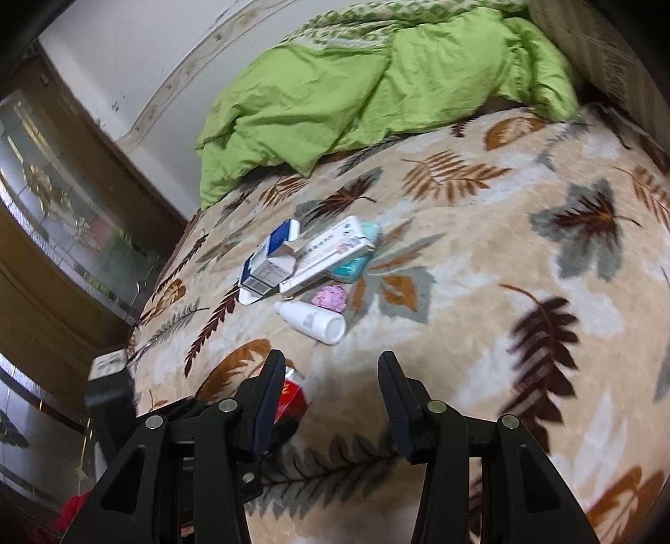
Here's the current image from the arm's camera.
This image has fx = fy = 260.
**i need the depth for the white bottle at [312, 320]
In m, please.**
0.231m

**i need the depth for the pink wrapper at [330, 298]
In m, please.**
0.245m

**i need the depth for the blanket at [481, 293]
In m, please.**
0.188m

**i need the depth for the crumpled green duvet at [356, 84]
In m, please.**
0.398m

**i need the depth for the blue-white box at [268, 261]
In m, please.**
0.265m

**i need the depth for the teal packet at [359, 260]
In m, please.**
0.266m

